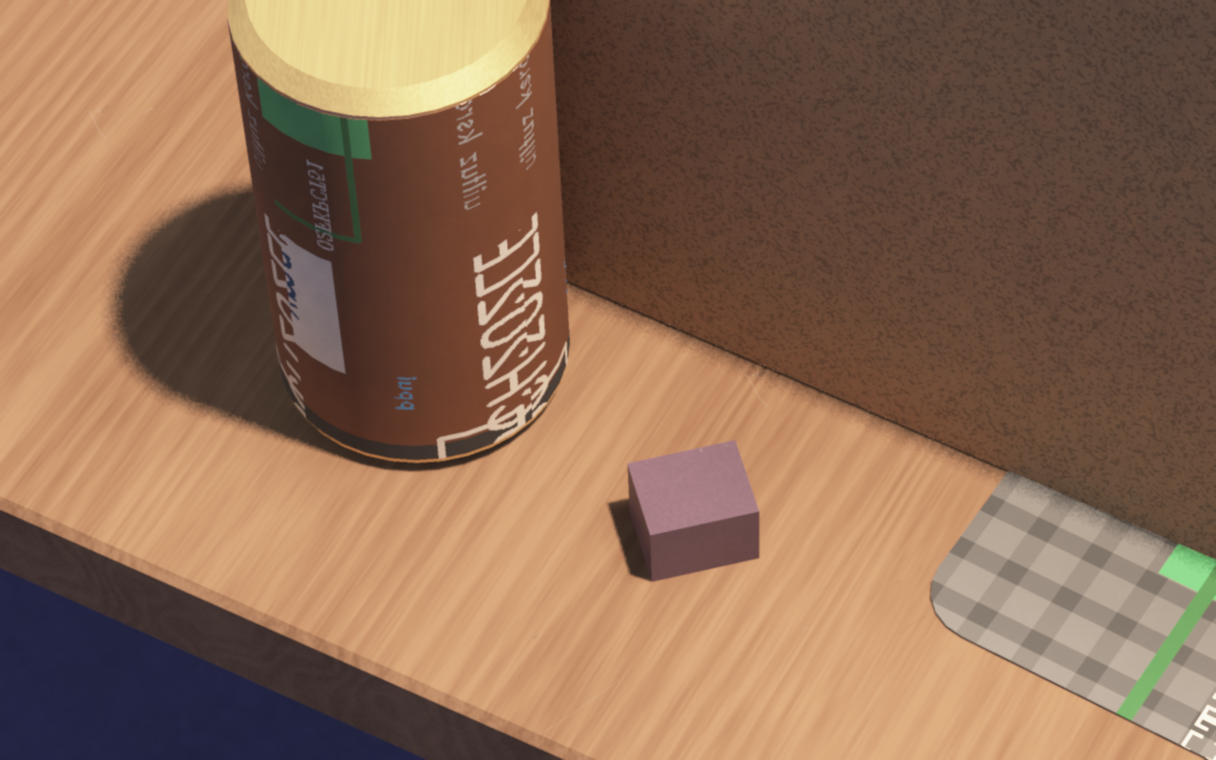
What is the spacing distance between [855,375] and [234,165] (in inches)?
6.42

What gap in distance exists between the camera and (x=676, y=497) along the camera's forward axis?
0.872 m

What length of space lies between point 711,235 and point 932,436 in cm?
6.7

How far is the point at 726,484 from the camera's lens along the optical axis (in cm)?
87.4

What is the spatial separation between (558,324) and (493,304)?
0.034 m

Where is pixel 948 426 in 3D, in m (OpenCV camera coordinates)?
(0.075, 0.010, 0.894)

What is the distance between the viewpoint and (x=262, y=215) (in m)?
0.860

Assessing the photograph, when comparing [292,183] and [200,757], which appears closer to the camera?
[292,183]

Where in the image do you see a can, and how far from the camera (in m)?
(408, 215), 0.831 m

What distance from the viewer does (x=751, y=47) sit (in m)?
0.835

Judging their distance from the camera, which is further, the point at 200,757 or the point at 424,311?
the point at 200,757

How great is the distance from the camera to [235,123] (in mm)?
967

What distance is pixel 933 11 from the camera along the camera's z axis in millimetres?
797

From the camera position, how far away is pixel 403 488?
0.897 m

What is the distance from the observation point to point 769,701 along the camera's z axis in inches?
33.84

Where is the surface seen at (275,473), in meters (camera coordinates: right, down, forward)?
(-0.074, 0.021, 0.901)

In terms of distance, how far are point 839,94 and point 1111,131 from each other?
64 mm

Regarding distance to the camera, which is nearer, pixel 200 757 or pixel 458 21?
pixel 458 21
